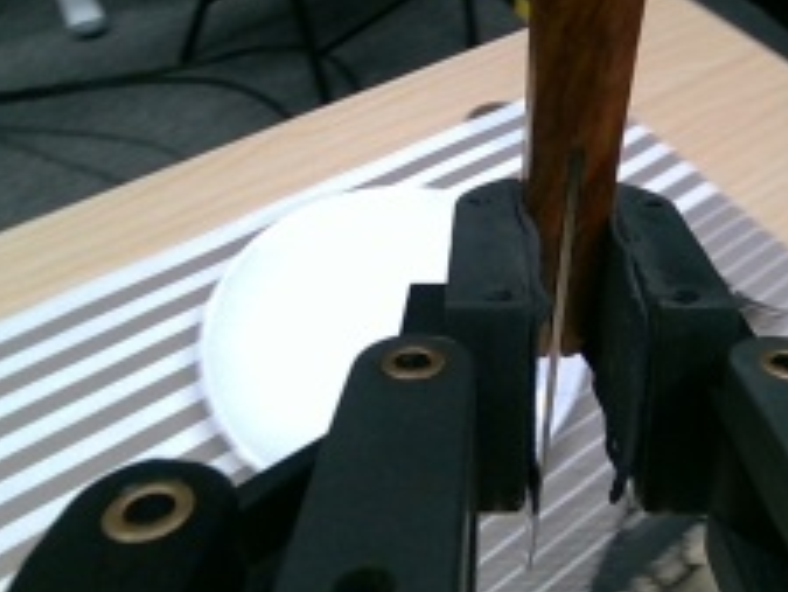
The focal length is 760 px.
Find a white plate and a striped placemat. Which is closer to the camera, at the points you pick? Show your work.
White plate: pixel (313, 285), depth ≈ 43.2 cm
Striped placemat: pixel (68, 394), depth ≈ 38.4 cm
Depths: 38.4 < 43.2
Answer: striped placemat
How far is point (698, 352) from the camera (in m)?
0.078
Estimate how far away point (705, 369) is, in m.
0.078
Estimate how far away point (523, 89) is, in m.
0.576
